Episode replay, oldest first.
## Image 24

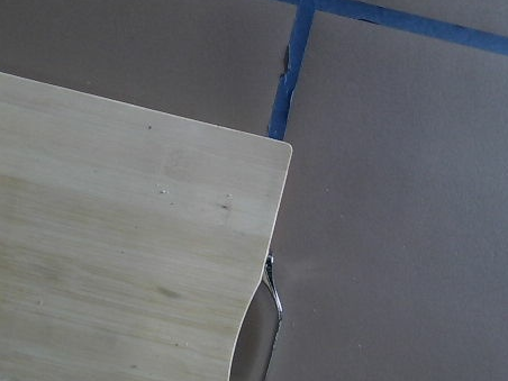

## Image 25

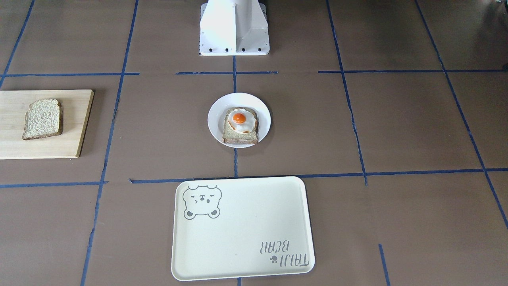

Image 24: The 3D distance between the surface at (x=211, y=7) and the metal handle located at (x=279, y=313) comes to 19 cm.
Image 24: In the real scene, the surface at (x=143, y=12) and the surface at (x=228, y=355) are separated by 21 cm, point to point.
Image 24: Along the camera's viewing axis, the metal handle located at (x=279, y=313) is 31 cm out.
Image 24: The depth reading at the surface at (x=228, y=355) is 30 cm.
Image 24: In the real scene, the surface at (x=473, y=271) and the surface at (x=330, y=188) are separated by 10 cm, point to point.
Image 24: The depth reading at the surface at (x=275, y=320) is 31 cm.
